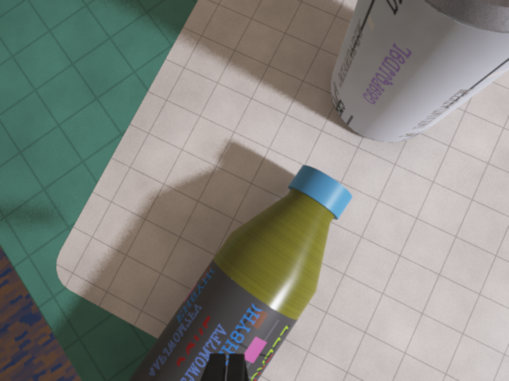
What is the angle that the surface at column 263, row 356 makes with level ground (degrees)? 52°.
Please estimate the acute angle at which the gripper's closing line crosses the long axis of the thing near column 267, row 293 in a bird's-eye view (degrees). 56°.
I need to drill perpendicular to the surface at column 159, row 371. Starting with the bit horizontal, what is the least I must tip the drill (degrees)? 55°.
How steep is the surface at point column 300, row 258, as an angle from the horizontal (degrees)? 32°.
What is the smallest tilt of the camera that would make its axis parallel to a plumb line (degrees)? 8°.
